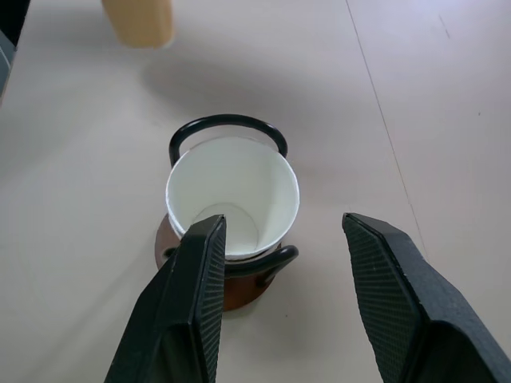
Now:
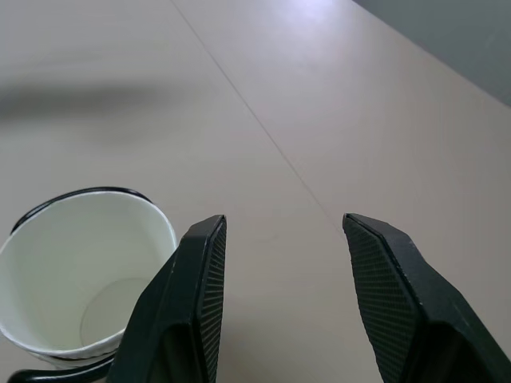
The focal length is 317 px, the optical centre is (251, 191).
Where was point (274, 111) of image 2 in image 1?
[395, 93]
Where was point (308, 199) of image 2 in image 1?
[401, 198]
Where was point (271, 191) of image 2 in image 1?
[369, 178]
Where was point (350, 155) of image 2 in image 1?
[456, 168]
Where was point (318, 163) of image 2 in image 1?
[421, 164]
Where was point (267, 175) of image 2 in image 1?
[369, 160]
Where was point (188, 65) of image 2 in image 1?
[324, 13]
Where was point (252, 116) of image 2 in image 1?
[373, 93]
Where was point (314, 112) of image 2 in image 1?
[435, 107]
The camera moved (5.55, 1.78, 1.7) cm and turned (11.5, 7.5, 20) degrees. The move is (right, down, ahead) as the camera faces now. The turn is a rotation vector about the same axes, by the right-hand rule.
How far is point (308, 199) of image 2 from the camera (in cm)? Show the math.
Same point in image 1: (401, 198)
Lens distortion: small
With the camera's turn undone = (401, 198) rotated by (-11.5, -7.5, -20) degrees = (359, 216)
Shift in x = 359 − 308 = 51 px
Pixels from centre = 359 − 251 = 108 px
Depth = (focal length × move right − pixels from centre × move ahead) ÷ shift = (317 × 5.55 − 108 × 1.7) ÷ 51 = (1759.35 − 183.6) ÷ 51 = 1575.75 ÷ 51 = 30.9 cm
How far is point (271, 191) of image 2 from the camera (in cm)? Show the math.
Same point in image 1: (369, 178)
Lens distortion: small
With the camera's turn undone = (369, 178) rotated by (-11.5, -7.5, -20) degrees = (324, 209)
Shift in x = 324 − 271 = 53 px
Pixels from centre = 324 − 251 = 73 px
Depth = (focal length × move right − pixels from centre × move ahead) ÷ shift = (317 × 5.55 − 73 × 1.7) ÷ 53 = (1759.35 − 124.1) ÷ 53 = 1635.25 ÷ 53 = 30.9 cm
